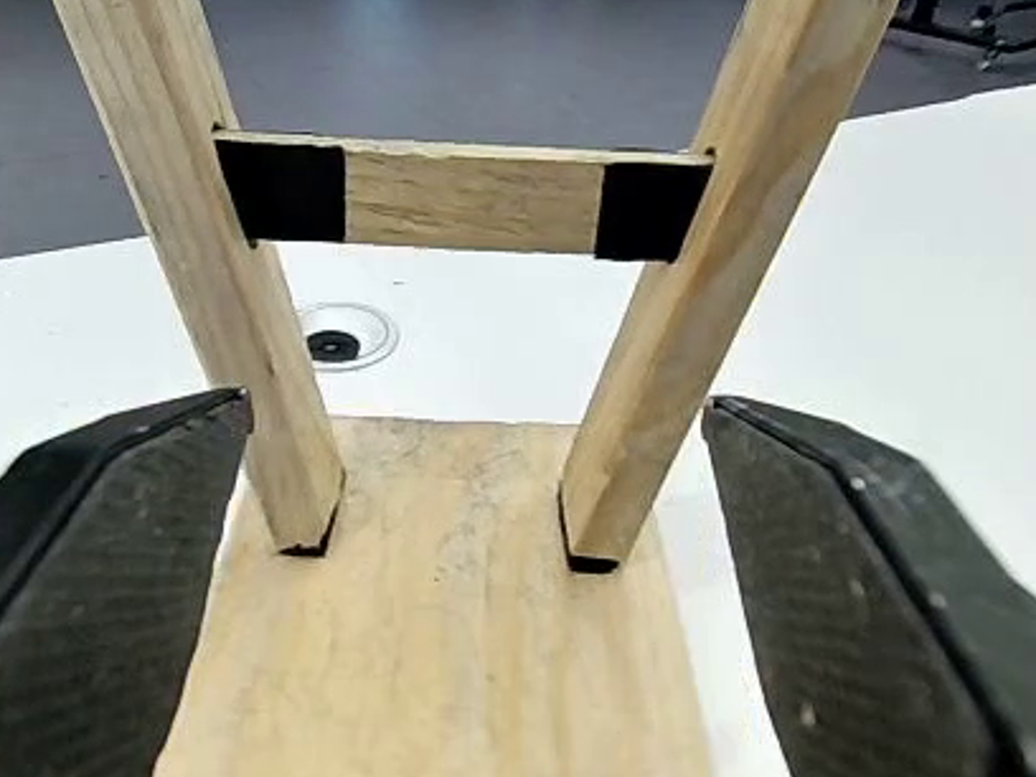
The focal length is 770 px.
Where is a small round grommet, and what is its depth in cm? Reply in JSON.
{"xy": [336, 346], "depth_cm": 35.8}
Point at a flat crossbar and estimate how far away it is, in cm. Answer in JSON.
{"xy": [468, 199], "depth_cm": 16.8}
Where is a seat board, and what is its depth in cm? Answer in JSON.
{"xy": [422, 567], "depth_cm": 22.0}
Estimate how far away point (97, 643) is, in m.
0.066
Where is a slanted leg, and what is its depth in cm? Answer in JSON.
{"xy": [801, 62], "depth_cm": 13.3}
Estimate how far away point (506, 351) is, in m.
0.365
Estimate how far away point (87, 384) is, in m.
0.322
